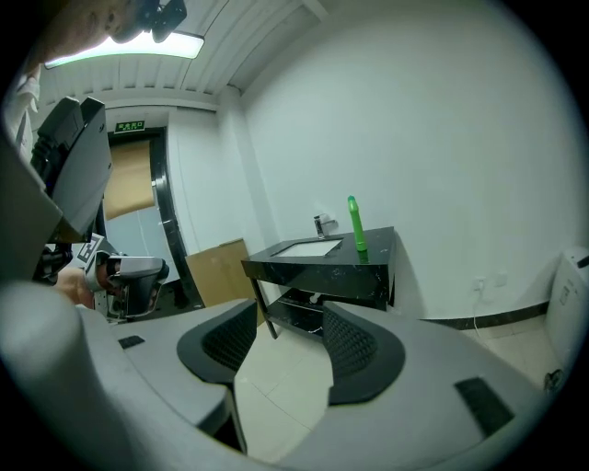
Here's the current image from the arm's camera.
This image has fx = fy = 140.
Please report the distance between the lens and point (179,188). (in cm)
105.5 centimeters

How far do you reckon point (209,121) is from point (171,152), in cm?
65.6 centimeters

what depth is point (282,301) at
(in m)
1.195 meters

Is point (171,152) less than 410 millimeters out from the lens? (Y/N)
N

